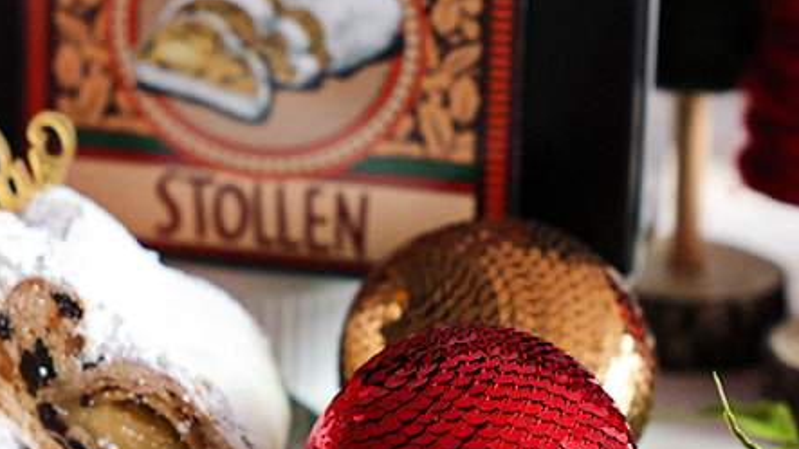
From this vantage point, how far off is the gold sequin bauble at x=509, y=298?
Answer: Roughly 72 cm.
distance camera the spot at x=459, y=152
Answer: Roughly 79 cm.
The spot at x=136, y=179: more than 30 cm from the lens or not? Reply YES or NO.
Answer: YES.
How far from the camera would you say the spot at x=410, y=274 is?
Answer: Roughly 74 cm.
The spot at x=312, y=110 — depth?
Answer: Roughly 79 cm.
